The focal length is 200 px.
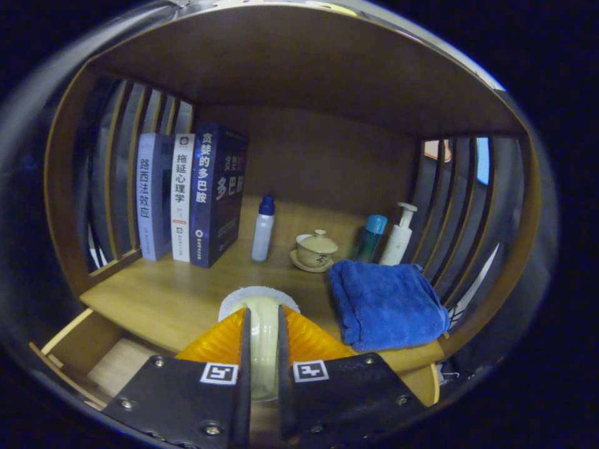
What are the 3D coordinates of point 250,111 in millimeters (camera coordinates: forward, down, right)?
(391, -300, -99)

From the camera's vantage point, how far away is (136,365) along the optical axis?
0.160 m

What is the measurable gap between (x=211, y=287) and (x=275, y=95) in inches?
16.36

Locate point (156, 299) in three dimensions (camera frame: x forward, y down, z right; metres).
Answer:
(0.211, 0.119, -0.192)

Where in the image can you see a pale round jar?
(263,349)

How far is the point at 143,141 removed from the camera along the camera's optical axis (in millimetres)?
230

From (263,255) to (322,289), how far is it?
5.33 inches

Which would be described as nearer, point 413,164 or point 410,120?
point 410,120

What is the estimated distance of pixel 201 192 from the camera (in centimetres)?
28.3

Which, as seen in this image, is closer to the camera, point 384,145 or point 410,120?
point 410,120

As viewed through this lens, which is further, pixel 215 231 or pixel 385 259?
pixel 385 259

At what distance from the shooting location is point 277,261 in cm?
40.8

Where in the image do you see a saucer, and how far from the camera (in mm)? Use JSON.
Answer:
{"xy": [309, 269], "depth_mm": 377}

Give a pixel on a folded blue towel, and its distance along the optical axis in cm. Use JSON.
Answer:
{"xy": [385, 302], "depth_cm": 23.9}

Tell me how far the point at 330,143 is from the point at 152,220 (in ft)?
1.297

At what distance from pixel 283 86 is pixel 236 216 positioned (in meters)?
0.321

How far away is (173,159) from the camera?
0.874 ft

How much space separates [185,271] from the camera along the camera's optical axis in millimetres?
298

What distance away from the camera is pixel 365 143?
0.416 meters

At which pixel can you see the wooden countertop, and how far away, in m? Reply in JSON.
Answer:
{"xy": [167, 300], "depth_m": 0.218}

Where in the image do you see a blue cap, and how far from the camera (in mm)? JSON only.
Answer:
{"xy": [267, 206], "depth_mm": 369}

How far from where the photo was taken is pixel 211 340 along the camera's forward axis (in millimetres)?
79
